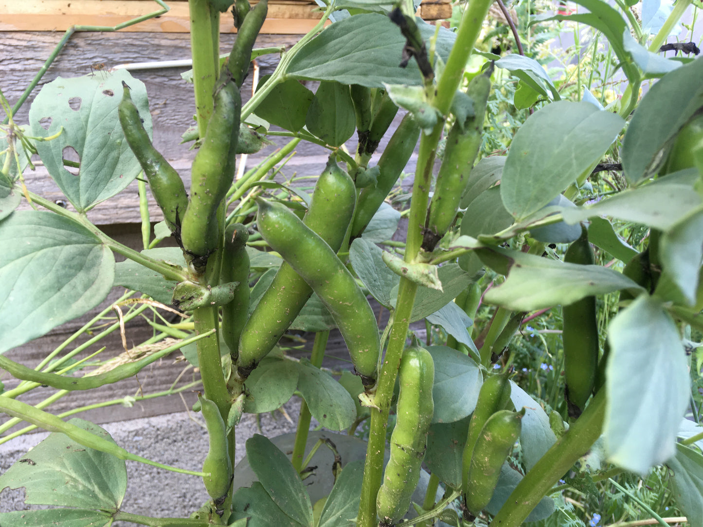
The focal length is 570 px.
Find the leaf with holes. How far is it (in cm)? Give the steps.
Location: (87, 135)
Endpoints: (86, 75), (88, 208)
Size in pixels = √((88 − 86)² + (208 − 75)²) = 133 px
Physical size ≈ 7.3 cm
Depth = focal length × physical size / size in pixels = 570 × 7.3 / 133 = 31.3 cm
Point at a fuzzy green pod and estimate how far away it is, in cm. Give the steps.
Location: (290, 281)
Endpoints: (241, 374), (347, 173)
Size in pixels = √((347 − 241)² + (374 − 173)²) = 227 px
Physical size ≈ 11.7 cm
Depth = focal length × physical size / size in pixels = 570 × 11.7 / 227 = 29.4 cm
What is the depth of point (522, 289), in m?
0.209
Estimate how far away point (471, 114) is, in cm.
23.5
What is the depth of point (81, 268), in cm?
26.9
